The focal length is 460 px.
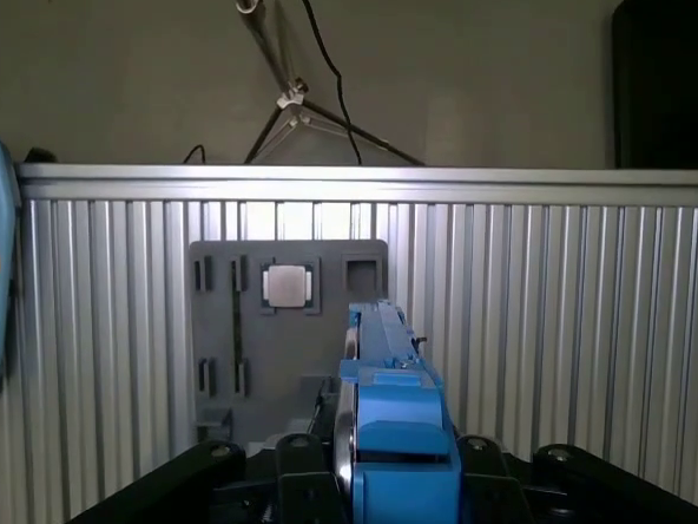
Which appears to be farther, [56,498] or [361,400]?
[56,498]

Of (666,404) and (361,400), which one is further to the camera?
(666,404)

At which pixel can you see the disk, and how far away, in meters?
(343, 447), 0.100 meters

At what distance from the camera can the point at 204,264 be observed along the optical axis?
0.458 metres

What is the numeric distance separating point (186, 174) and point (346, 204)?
0.557 ft

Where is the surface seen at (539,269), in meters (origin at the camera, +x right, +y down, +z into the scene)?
(0.202, 0.008, 0.492)

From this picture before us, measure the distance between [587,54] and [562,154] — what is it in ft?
0.910

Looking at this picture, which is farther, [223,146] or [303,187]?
[223,146]

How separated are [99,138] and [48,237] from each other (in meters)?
0.927

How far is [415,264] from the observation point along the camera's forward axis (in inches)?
19.30

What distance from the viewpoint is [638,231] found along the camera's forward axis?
49.2 centimetres

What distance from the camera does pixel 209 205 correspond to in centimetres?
48.4

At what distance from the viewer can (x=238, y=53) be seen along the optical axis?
126.0 cm

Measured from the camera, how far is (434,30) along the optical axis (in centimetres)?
125.4

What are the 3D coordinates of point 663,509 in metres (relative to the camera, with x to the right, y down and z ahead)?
(0.056, 0.044, 0.081)

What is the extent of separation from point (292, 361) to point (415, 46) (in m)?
1.060

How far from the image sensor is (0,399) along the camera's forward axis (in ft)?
1.625

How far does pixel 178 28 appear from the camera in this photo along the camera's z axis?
1.255 meters
